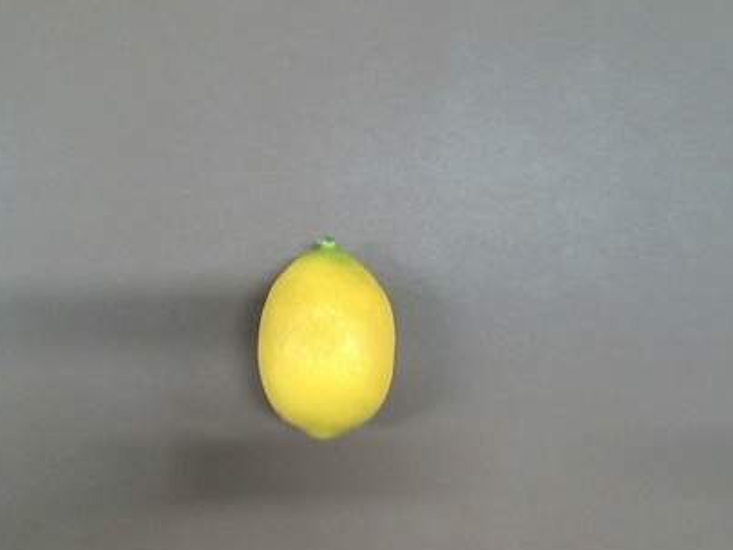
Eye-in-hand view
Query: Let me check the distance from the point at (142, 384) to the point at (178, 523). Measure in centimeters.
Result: I get 7.9 cm.
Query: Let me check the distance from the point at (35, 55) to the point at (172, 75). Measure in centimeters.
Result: I get 7.0 cm.
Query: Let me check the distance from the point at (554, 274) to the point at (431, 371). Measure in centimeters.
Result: I get 8.2 cm.
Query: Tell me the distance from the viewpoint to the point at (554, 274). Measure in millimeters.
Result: The depth is 365 mm.
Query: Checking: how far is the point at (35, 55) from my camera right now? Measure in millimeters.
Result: About 361 mm.
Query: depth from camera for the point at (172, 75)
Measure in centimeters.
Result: I'd say 36.1 cm.
